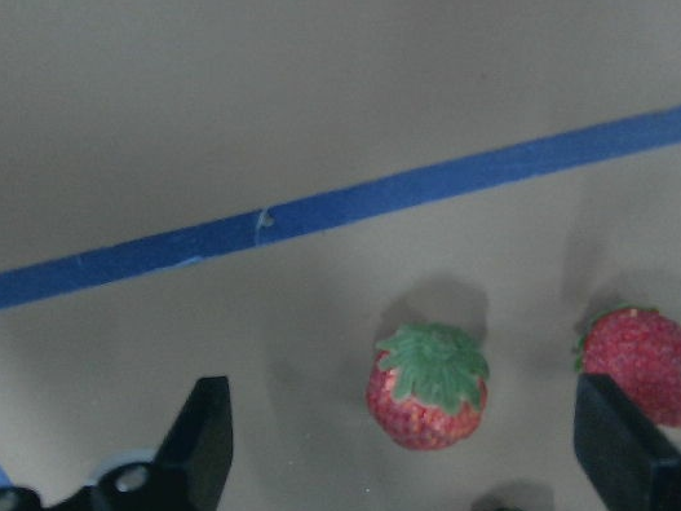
Operator: Work out whether the surface at (x=430, y=17) or the surface at (x=181, y=264) is the more distant one.
Robot: That's the surface at (x=181, y=264).
Operator: Which is farther out, the surface at (x=56, y=484) or the surface at (x=618, y=365)?
Robot: It would be the surface at (x=56, y=484).
Operator: What depth would a depth sensor at the camera report for the surface at (x=332, y=317)?
Robot: Around 16.4 cm.
Operator: Where along the depth axis is the surface at (x=434, y=406), counting from the camera?
Robot: Approximately 14.6 cm.
Operator: what is distance of the surface at (x=204, y=364) to the camera
Robot: It's about 16.8 cm away.
